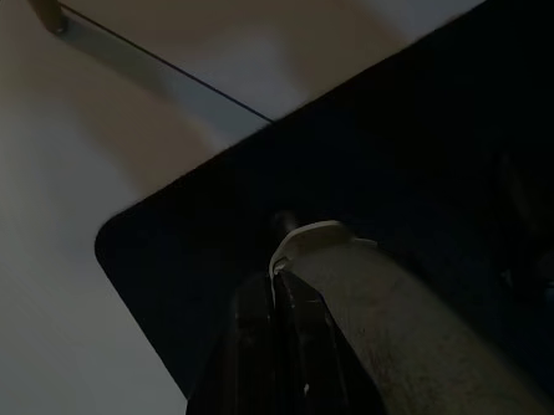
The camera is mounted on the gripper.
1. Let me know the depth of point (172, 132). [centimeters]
56.3 centimeters
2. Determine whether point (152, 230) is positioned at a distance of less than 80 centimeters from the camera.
yes
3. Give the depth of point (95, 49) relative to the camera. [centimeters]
54.0 centimeters
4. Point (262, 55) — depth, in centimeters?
56.9 centimeters
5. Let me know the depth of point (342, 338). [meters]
0.082 meters
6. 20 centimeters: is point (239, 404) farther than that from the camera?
no
